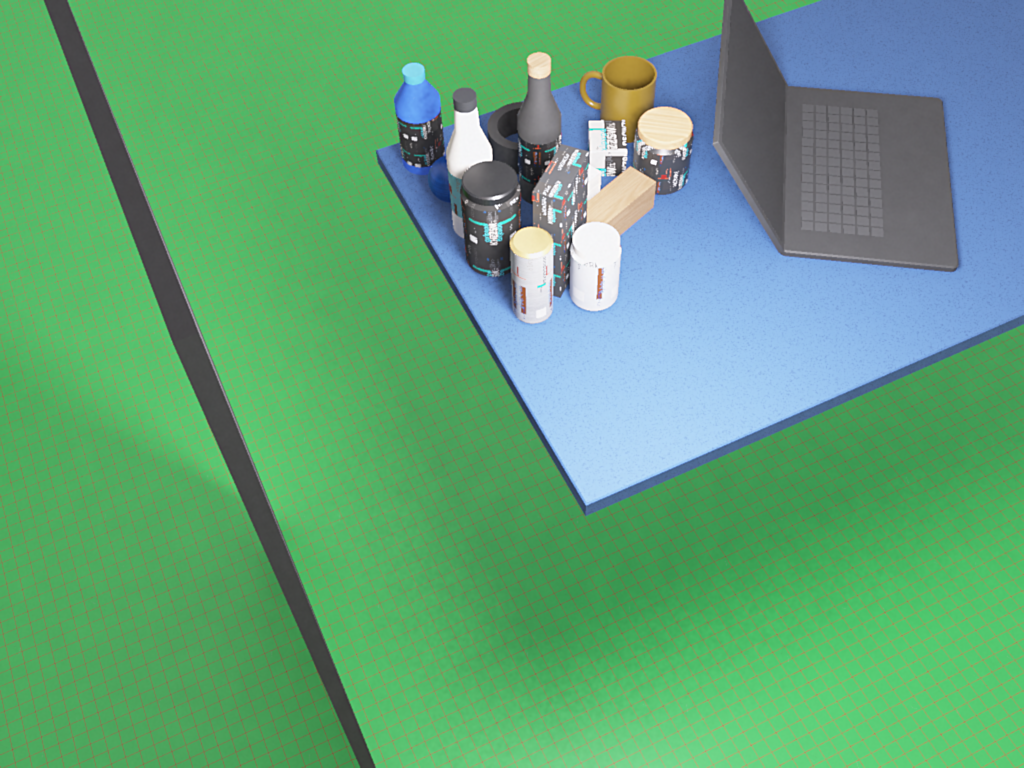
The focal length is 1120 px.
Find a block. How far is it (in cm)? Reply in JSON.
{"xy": [622, 201], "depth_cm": 153.9}
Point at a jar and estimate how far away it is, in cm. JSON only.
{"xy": [594, 266], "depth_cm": 141.6}
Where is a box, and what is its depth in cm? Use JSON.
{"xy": [607, 147], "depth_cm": 160.6}
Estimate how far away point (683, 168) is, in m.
1.580
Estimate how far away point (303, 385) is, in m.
2.529
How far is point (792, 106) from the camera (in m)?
1.701
